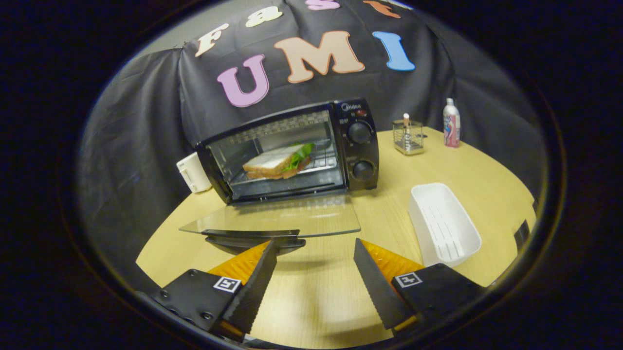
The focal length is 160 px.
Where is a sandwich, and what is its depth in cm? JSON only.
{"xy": [280, 163], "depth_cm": 29.2}
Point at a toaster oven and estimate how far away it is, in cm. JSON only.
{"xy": [329, 125], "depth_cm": 25.0}
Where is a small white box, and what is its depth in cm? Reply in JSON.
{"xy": [446, 232], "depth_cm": 16.6}
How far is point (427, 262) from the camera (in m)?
0.13
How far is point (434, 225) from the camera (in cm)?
18.7
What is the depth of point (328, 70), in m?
0.56
